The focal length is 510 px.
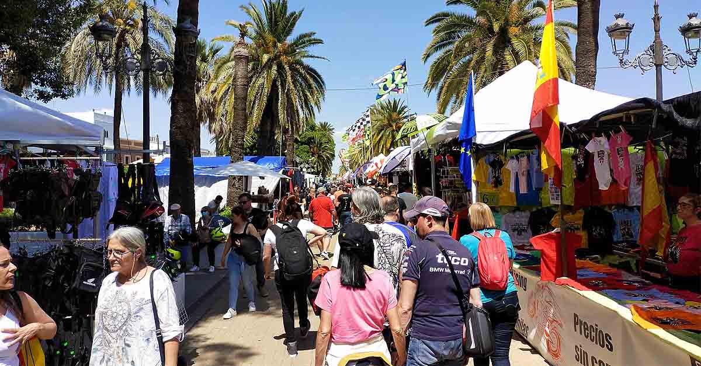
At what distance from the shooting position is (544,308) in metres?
5.79

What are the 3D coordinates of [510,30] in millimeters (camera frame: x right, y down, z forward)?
(5631, -5374, 18109)

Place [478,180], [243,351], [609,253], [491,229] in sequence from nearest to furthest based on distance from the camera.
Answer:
[491,229] < [243,351] < [609,253] < [478,180]

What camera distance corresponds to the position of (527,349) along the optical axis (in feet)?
20.3

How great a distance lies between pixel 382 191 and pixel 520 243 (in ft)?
18.2

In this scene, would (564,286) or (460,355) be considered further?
(564,286)

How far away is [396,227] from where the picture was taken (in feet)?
15.3

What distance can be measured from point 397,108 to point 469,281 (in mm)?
52355

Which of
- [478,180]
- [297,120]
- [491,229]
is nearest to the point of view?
[491,229]

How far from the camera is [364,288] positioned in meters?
3.16

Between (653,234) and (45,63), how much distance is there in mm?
14957

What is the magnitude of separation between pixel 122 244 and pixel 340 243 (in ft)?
4.38

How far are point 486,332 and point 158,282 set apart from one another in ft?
7.11

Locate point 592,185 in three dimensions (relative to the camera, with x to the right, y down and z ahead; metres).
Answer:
(3.95, 0.04, 8.39)

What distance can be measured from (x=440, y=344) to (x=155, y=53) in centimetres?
1109

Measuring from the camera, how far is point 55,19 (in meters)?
13.1

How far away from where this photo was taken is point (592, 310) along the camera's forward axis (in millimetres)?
4719

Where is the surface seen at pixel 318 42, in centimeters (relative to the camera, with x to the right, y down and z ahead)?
(-171, -757, 2762)

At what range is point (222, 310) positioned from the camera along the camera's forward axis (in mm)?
8570

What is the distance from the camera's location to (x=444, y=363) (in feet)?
11.4

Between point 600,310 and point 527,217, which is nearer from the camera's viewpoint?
point 600,310

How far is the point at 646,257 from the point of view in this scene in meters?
6.24

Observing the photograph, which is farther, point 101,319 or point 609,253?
point 609,253
